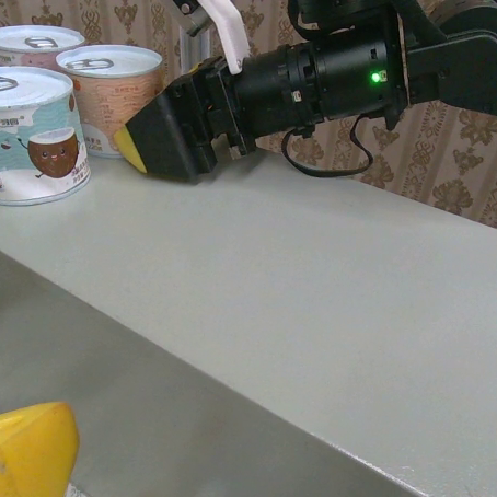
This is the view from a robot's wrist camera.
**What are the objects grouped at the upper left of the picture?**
They are cans with ring-pull lids and colourful printed labels.

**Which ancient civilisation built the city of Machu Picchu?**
The Inca

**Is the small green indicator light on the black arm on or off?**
The green light is on.

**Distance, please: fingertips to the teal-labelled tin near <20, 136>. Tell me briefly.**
Around 9.4 in to the teal-labelled tin near <20, 136>.

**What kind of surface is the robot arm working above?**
A plain, pale grey-white surface

